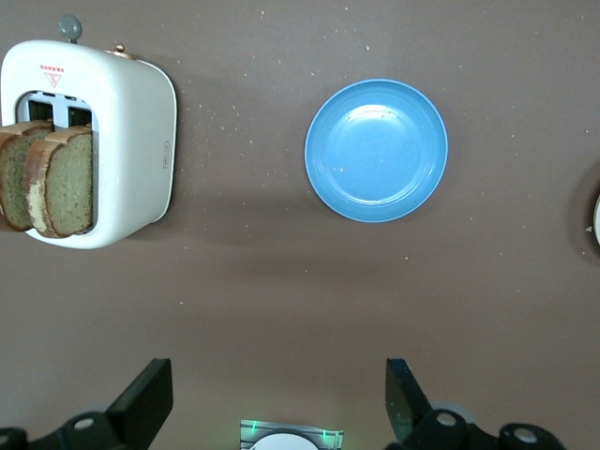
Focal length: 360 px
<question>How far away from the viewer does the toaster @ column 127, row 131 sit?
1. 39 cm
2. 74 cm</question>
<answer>1</answer>
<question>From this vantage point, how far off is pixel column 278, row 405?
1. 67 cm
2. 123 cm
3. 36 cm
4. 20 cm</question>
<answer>1</answer>
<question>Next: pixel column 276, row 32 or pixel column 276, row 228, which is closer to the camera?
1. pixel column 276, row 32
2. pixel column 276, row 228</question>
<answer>1</answer>
